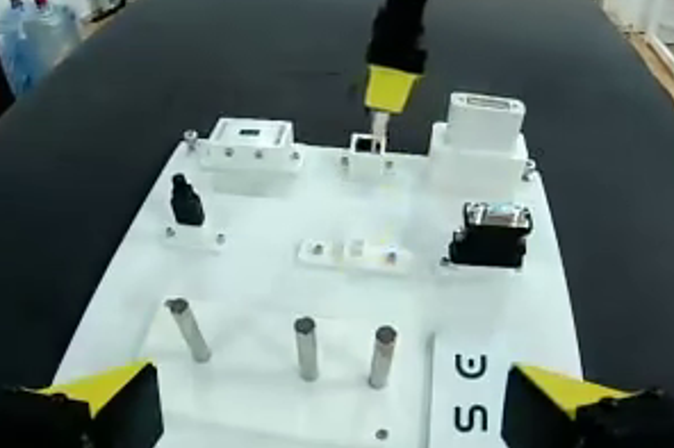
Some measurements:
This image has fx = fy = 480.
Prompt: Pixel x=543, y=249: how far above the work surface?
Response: About 0.0 cm

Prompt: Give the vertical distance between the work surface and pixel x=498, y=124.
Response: About 5.2 cm

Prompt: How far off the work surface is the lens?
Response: About 20.2 cm

